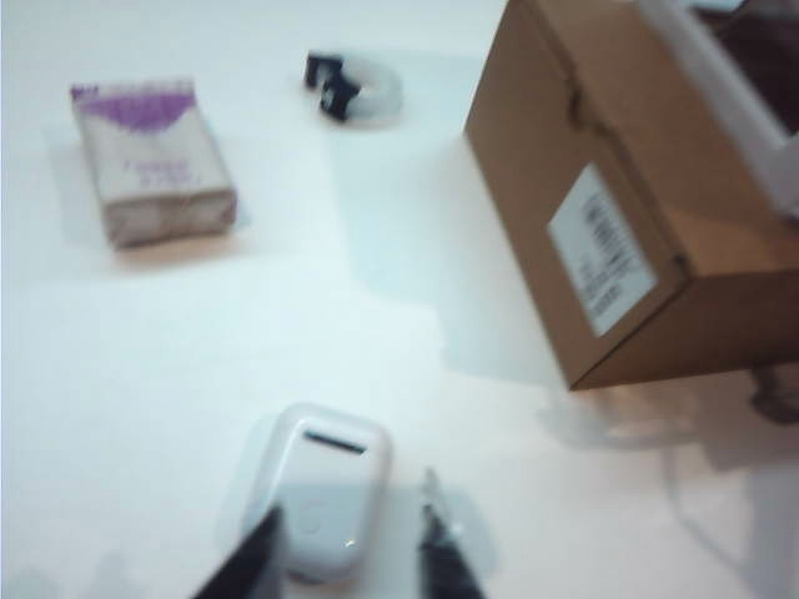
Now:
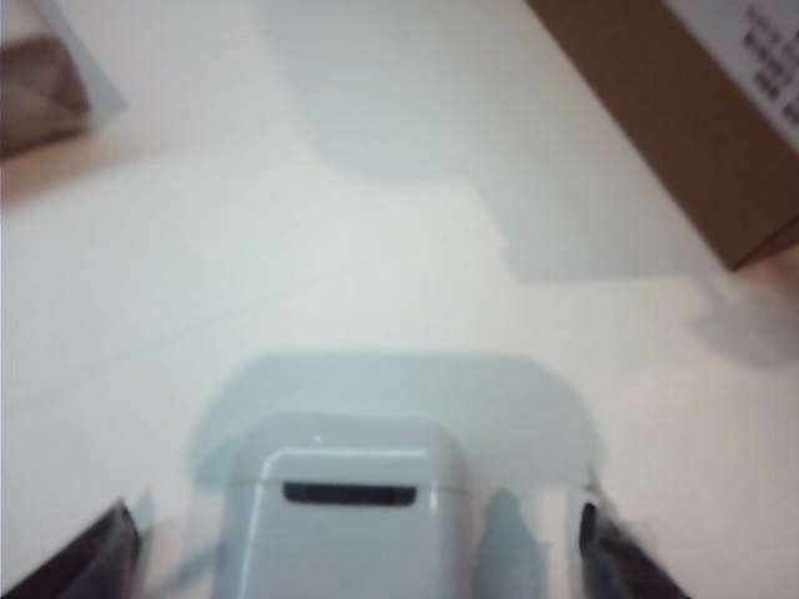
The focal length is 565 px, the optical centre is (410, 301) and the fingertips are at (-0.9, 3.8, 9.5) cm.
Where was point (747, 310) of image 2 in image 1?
[572, 414]
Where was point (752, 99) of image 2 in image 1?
[581, 298]
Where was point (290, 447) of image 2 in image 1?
[311, 417]
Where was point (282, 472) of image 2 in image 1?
[306, 427]
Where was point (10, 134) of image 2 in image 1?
[191, 228]
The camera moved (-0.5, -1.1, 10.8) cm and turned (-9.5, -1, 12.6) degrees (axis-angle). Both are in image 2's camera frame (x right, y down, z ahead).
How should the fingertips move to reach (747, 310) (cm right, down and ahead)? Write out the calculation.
Match in image 1: (572, 414)
Lens distortion: small
Corrected for the turn = (572, 414) rotated by (9.5, 1, -12.6) degrees = (591, 281)
Disparity in x = 591 - 747 = -156 px
Pixels from centre = 591 - 410 = 181 px
Depth = (focal length × move right - pixels from centre × move ahead) / disparity = (565 × (-0.5) - 181 × 10.8) / (-156) = (-282.5 - 1954.8) / (-156) = -2237.3 / (-156) = 14.3 cm
Right of the camera = (x - centre x) × depth / focal length = (747 - 410) × 14.3 / 565 = 8.5 cm
Down from the camera = (y - centre y) × depth / focal length = (310 - 301) × 14.3 / 565 = 0.2 cm
Offset = (right, down, depth) - fingertips = (8.5, 0.2, 14.3) - (-0.9, 3.8, 9.5) = (9.4, -3.6, 4.8) cm
Between the fingers? no
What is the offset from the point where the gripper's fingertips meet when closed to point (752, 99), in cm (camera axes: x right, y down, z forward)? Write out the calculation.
Match in image 1: (581, 298)
Lens distortion: small
Corrected for the turn = (581, 298) rotated by (9.5, 1, -12.6) degrees = (580, 164)
Disparity in x = 580 - 752 = -172 px
Pixels from centre = 580 - 410 = 170 px
Depth = (focal length × move right - pixels from centre × move ahead) / disparity = (565 × (-0.5) - 170 × 10.8) / (-172) = (-282.5 - 1836) / (-172) = -2118.5 / (-172) = 12.3 cm
Right of the camera = (x - centre x) × depth / focal length = (752 - 410) × 12.3 / 565 = 7.4 cm
Down from the camera = (y - centre y) × depth / focal length = (99 - 301) × 12.3 / 565 = -4.4 cm
Offset = (right, down, depth) - fingertips = (7.4, -4.4, 12.3) - (-0.9, 3.8, 9.5) = (8.3, -8.2, 2.8) cm
Between the fingers? no
